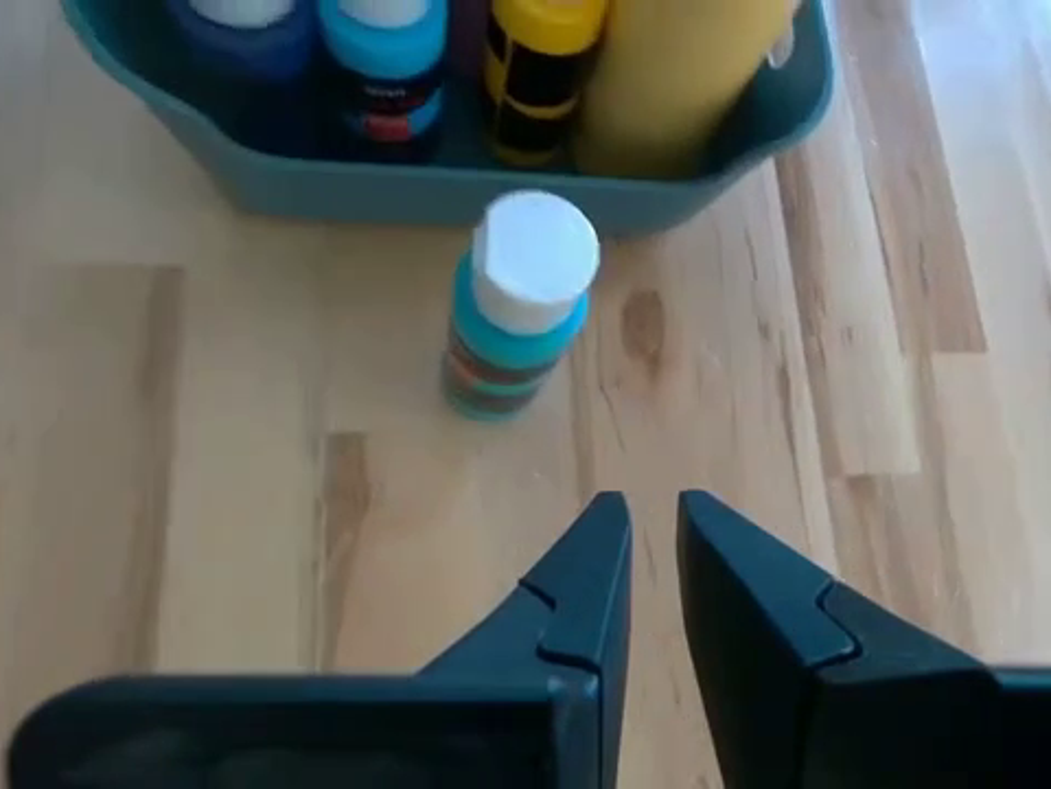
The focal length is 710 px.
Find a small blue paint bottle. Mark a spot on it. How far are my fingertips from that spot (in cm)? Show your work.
Where the fingertips would meet: pixel (664, 516), depth ≈ 10.9 cm
Small blue paint bottle: pixel (526, 272), depth ≈ 15.0 cm
Forward = object depth − fingertip depth = 15.0 − 10.9 = 4.1 cm
Right of the fingertips ≈ -2.5 cm
Down from the fingertips ≈ -4.4 cm
Straight-line distance = √(forward² + right² + down²) = √(4.1² + (-2.5)² + (-4.4)²) = 6.5 cm
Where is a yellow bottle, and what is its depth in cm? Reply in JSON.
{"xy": [686, 47], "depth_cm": 20.1}
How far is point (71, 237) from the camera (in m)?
0.223
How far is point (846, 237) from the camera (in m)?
0.297
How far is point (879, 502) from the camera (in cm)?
26.8
